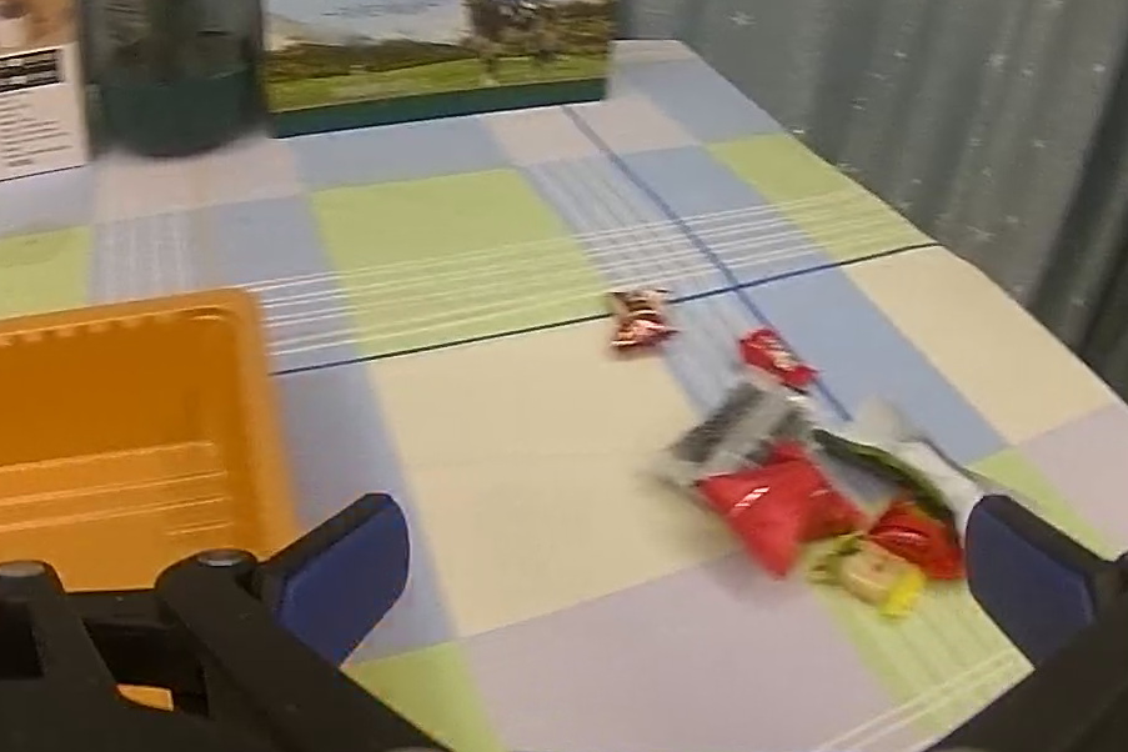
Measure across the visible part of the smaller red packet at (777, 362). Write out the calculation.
True size ≈ 4.2 cm
Endpoints: (747, 334), (805, 389)
Size in pixels = √((805 − 747)² + (389 − 334)²) = 80 px
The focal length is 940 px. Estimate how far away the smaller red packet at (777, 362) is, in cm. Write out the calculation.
Distance from the camera = focal length × true size ÷ size in pixels = 940 × 4.2 ÷ 80 = 49.4 cm
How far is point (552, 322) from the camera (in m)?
0.505
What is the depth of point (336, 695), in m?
0.069
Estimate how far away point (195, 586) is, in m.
0.084
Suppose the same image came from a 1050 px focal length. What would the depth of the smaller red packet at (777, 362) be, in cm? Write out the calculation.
Distance from the camera = focal length × true size ÷ size in pixels = 1050 × 4.2 ÷ 80 = 55.1 cm
